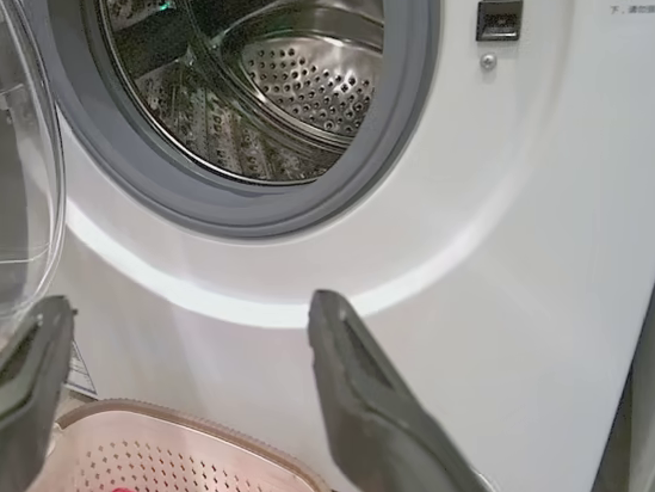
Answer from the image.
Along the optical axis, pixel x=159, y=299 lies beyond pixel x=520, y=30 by 21.3 cm.
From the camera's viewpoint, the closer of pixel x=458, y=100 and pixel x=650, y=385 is pixel x=458, y=100.
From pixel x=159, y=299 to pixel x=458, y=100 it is 33.3 cm.
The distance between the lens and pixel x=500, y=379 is 46.3 cm.
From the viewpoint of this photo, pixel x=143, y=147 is 52.9 cm away.
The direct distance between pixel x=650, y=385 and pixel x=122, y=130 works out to 45.9 cm.
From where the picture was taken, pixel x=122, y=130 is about 52.0 cm away.
